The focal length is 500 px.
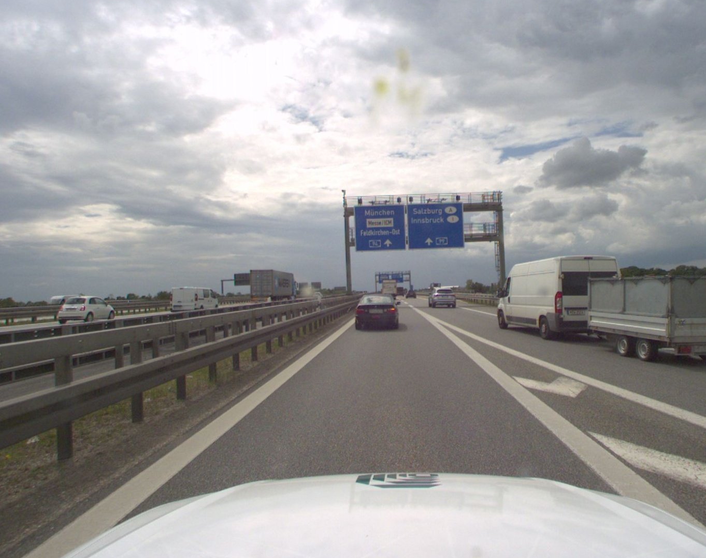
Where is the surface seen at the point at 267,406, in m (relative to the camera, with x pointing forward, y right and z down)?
(6.70, -1.11, 1.65)

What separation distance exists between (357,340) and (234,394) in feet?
25.5

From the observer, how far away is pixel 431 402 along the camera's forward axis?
21.4 feet

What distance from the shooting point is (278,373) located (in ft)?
30.7

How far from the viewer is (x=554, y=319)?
45.2 feet

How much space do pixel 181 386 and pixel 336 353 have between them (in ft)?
14.5

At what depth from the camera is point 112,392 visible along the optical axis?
5248mm

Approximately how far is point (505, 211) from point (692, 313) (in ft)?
131

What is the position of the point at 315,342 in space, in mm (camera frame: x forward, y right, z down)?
(14756, -1049, 1832)

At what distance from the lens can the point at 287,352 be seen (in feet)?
42.6

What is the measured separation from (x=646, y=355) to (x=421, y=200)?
130 feet

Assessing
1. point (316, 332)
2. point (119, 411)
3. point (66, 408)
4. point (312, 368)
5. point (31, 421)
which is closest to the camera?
point (31, 421)

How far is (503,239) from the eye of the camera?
4656 centimetres

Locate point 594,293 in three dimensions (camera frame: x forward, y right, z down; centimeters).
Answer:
(1308, 656, 38)

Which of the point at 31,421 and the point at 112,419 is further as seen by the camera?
the point at 112,419

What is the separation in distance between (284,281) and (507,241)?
27673 millimetres

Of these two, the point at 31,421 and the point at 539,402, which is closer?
the point at 31,421

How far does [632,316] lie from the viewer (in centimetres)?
1035

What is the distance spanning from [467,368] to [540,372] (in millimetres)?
1335

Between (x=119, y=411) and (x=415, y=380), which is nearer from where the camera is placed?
(x=119, y=411)

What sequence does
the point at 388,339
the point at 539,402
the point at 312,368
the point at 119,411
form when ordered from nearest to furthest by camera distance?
the point at 539,402 < the point at 119,411 < the point at 312,368 < the point at 388,339

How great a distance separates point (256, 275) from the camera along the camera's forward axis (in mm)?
54535

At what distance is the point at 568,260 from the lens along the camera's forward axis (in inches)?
522
